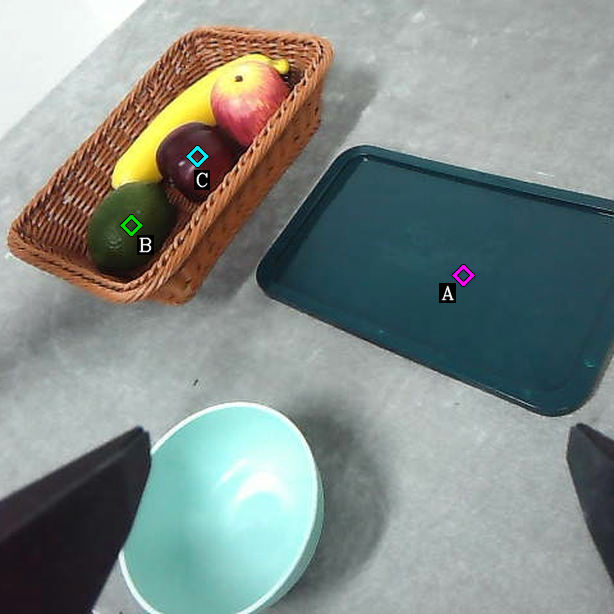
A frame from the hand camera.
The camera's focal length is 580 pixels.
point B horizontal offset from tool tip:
Left by 186 mm.
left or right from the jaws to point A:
Right.
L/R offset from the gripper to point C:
Left by 136 mm.
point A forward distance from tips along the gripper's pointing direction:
289 mm.
